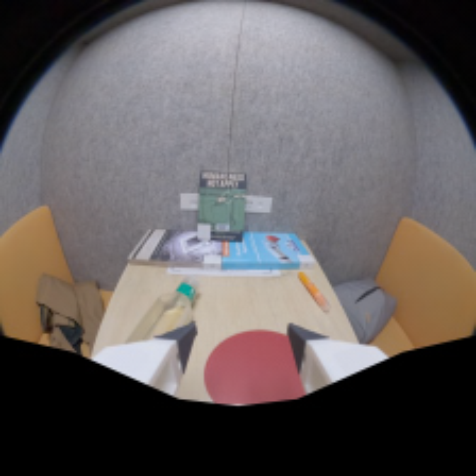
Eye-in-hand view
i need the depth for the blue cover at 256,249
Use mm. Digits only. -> 525
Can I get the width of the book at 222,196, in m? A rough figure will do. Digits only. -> 0.13
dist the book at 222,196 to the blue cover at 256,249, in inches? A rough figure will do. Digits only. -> 7
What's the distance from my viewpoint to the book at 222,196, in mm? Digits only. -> 536
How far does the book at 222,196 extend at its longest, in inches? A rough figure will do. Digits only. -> 8
